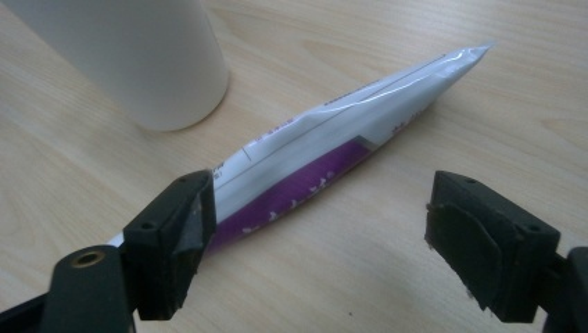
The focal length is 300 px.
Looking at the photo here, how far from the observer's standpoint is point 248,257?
0.151 meters

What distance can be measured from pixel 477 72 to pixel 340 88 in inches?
3.17

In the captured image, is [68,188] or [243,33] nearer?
[68,188]

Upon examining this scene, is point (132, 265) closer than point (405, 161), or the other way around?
point (132, 265)

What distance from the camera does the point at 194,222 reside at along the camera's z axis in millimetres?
82

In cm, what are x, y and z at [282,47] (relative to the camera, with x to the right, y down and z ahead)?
(-0.7, -8.2, 20.6)

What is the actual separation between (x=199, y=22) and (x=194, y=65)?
0.021 metres

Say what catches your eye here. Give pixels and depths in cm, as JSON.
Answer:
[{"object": "cup", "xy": [132, 56], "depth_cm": 13.6}, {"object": "tube", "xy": [333, 149], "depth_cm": 14.0}]

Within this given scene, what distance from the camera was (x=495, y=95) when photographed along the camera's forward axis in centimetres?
16.9

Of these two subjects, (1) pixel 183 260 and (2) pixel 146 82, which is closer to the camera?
(1) pixel 183 260

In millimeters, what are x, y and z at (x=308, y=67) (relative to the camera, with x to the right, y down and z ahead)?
(10, -65, 195)

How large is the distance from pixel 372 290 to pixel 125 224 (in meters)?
0.136

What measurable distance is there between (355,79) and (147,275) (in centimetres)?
16.0

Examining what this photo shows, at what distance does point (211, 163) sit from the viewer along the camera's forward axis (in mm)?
176

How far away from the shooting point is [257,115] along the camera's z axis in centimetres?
18.6

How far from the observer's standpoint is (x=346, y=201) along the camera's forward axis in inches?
6.14

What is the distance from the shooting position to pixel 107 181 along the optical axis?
0.181 metres

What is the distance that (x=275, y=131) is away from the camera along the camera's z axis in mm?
138
